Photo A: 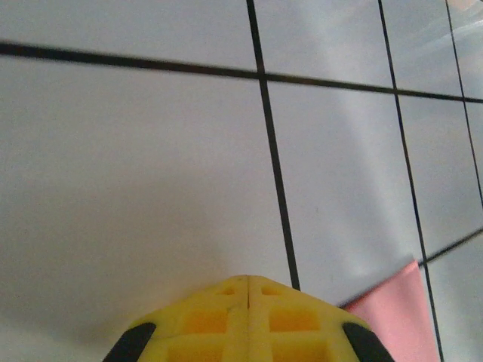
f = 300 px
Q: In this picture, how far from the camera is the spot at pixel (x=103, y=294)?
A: The camera is 3.1in from the spot at pixel (x=103, y=294).
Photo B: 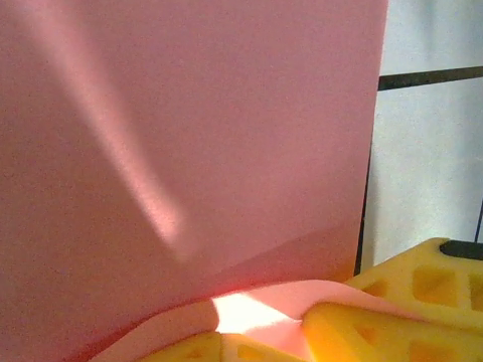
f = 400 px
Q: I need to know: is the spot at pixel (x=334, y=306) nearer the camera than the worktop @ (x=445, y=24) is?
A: Yes
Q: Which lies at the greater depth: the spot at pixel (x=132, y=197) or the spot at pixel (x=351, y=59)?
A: It would be the spot at pixel (x=351, y=59).
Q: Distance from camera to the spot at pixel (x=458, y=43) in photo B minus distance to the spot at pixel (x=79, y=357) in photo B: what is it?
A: Around 2.8in deeper.
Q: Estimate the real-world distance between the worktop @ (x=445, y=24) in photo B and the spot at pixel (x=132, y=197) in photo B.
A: Close to 4.5in.
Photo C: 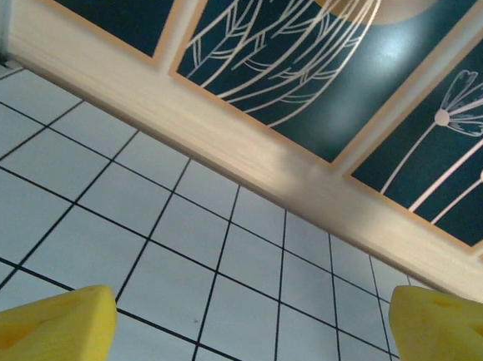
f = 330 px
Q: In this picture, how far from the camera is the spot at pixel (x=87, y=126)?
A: It's about 20.0in away.
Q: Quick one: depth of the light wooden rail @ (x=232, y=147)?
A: 23.2in or so.
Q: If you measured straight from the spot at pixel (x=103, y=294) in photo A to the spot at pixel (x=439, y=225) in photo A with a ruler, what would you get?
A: It's about 7.6in.
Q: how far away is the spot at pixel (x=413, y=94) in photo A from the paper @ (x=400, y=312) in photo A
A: Around 5.1in, point to point.
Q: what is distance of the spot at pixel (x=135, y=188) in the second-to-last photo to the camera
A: Estimated at 2.7in.
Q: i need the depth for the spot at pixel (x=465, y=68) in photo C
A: It's 18.4in away.
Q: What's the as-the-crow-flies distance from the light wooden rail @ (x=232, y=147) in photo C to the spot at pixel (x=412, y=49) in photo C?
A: It's about 12.4in.
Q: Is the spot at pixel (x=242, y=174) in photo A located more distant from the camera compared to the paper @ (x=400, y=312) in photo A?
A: No
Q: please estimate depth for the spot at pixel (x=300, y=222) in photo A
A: Looks like 4.7in.
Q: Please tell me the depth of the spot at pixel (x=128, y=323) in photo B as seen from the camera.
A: The depth is 2.9in.
